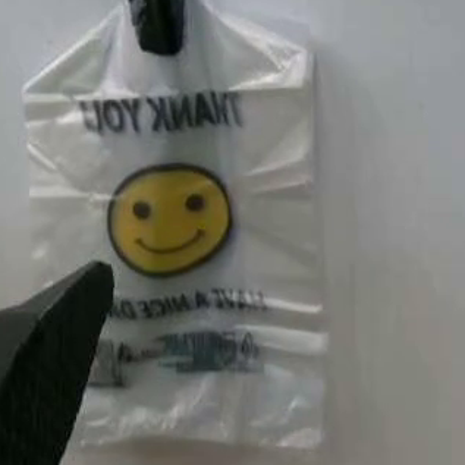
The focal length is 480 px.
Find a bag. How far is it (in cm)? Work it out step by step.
Location: (179, 255)
Edge pixels: (34, 234), (315, 219)
Apparent size = sqrt((315 - 34)**2 + (234 - 219)**2) = 281 px
Actual size ~ 29.3 cm
Depth = focal length * actual size / apparent size = 480 * 29.3 / 281 = 50.0 cm
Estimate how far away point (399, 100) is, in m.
0.459
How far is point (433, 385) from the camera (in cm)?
51.6
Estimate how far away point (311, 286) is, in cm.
46.9
